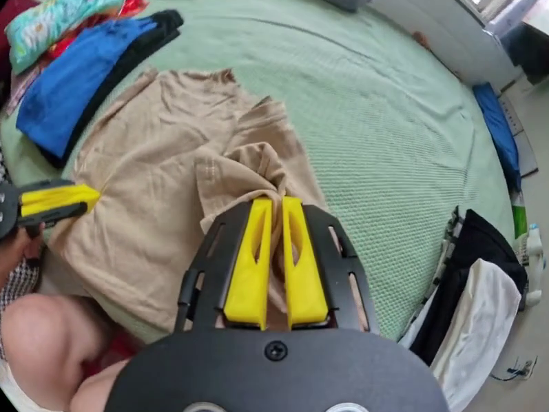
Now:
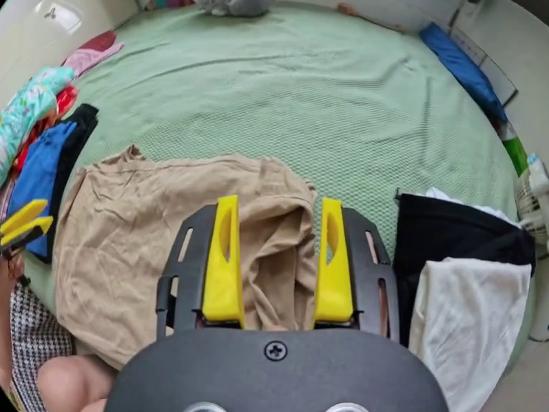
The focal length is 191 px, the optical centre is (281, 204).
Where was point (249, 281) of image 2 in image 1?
hidden
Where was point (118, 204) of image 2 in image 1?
[202, 123]
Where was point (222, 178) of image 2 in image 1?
[331, 143]
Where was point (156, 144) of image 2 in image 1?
[257, 81]
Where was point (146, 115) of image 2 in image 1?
[245, 50]
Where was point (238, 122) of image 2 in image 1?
[343, 99]
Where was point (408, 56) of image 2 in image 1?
[463, 105]
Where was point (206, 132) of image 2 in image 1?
[313, 94]
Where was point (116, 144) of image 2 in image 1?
[202, 62]
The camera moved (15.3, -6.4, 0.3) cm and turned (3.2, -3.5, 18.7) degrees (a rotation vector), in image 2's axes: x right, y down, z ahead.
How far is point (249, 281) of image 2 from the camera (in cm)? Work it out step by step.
Match in image 1: hidden, so can't triangulate
Depth by eye ≈ 22.5 cm
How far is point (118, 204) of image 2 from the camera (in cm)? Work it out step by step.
Match in image 1: (202, 123)
Lens distortion: too large to triangulate
Depth by eye ≈ 26.7 cm
